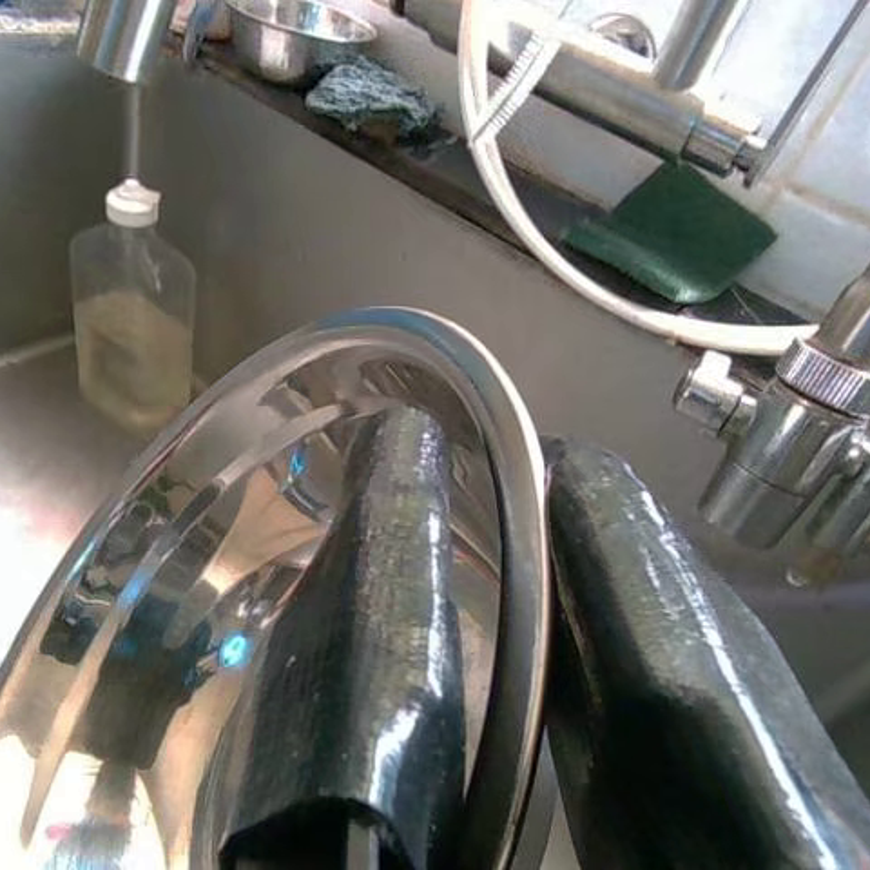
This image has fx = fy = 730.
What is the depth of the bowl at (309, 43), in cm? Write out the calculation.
Actual size ≈ 7.6 cm
Endpoints: (234, 43), (365, 43)
Apparent size = 365 - 234 = 131 px
Distance = focal length × actual size / apparent size = 730 × 7.6 / 131 = 42.4 cm
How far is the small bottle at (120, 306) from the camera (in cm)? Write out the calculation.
Actual size ≈ 7.8 cm
Endpoints: (75, 306), (193, 306)
Apparent size = 193 - 75 = 118 px
Distance = focal length × actual size / apparent size = 730 × 7.8 / 118 = 48.3 cm
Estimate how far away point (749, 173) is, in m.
0.29
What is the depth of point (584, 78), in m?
0.31
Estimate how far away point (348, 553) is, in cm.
6.6
